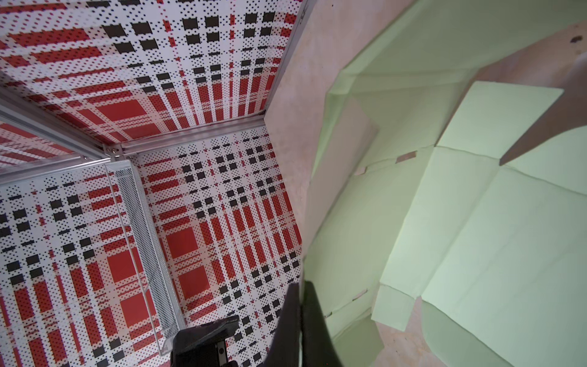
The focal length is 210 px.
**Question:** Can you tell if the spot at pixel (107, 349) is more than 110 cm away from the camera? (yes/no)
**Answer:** No.

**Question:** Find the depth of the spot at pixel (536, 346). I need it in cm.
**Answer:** 13.5 cm.

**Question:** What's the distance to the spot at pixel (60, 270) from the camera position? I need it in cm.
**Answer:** 51.4 cm.

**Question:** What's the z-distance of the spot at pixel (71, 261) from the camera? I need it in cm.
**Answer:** 52.3 cm.

